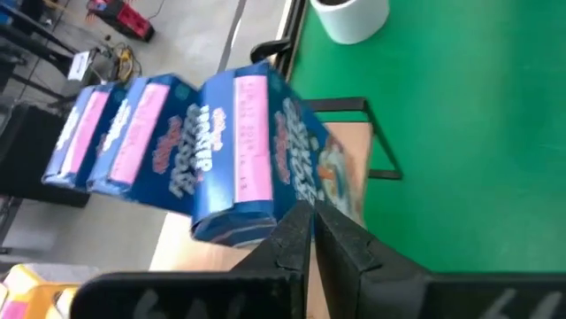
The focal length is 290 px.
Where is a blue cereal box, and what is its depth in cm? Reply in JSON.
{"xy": [97, 105], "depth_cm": 18.4}
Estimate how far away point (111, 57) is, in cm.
268.4
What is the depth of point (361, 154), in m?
0.218
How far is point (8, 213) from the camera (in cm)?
224.0
